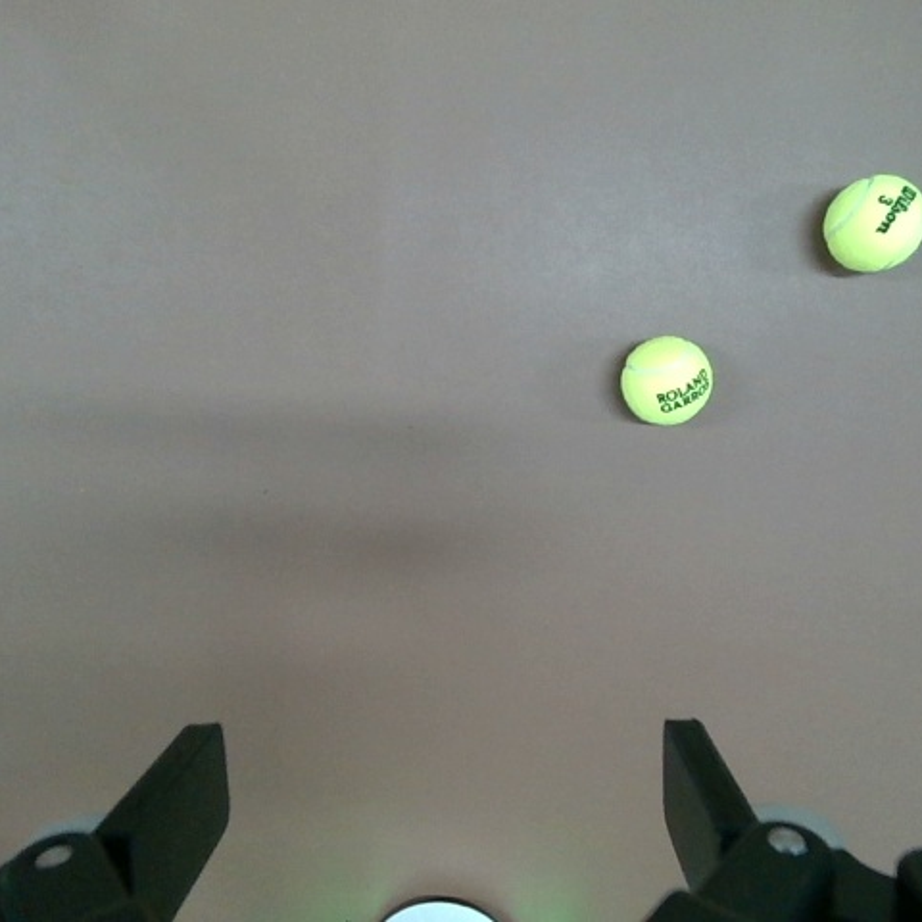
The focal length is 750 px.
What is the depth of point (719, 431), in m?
0.617
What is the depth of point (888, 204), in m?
0.524
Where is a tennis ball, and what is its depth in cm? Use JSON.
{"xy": [876, 221], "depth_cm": 52.8}
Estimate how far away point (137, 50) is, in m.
0.573
